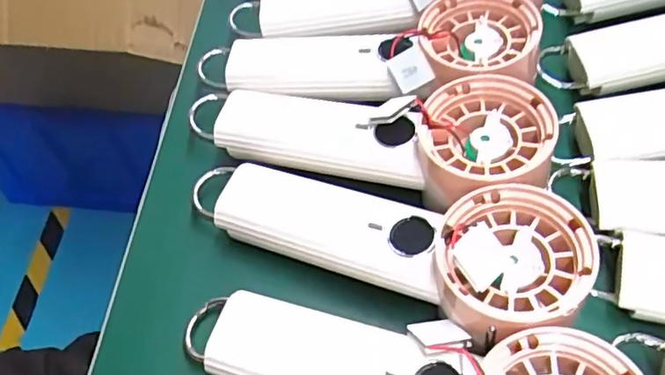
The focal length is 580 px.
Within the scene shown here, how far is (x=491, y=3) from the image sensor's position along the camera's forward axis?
1.074 ft

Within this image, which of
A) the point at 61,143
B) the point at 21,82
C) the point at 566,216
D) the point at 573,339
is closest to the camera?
the point at 573,339

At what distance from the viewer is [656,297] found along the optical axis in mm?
268

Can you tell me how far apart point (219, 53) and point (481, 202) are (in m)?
0.20

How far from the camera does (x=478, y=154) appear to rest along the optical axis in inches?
10.90

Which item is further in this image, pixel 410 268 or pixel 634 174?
pixel 634 174

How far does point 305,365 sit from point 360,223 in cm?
7.1

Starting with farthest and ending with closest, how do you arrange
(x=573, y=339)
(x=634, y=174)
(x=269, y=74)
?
1. (x=269, y=74)
2. (x=634, y=174)
3. (x=573, y=339)

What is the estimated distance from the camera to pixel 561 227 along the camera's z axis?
0.816 feet

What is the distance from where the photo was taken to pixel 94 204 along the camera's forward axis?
1.19m

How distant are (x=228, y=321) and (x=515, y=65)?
0.19 meters

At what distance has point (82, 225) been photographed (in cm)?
120.9

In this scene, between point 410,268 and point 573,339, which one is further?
point 410,268

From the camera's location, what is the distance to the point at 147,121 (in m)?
1.01

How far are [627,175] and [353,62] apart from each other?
6.26 inches

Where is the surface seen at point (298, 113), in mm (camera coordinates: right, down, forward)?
(-19, -42, 327)

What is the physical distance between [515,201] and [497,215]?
0.01m

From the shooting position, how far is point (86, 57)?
0.90m

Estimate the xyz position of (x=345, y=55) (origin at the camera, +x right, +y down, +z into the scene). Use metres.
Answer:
(0.007, -0.077, 0.338)

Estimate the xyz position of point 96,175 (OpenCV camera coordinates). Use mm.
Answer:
(-457, -23, 1127)

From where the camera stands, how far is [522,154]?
0.895 ft

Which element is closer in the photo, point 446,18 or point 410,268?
point 410,268

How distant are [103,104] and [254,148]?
758 mm
